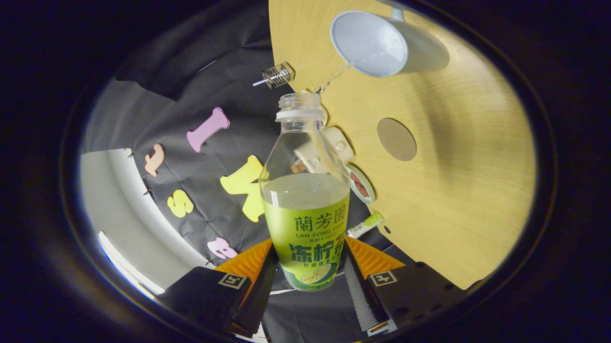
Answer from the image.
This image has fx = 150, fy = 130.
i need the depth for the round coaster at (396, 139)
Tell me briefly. Depth: 300 millimetres.
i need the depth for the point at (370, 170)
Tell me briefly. That's 573 millimetres.
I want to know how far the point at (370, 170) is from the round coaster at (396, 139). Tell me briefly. It's about 285 millimetres.
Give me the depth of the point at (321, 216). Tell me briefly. Roughly 87 millimetres.
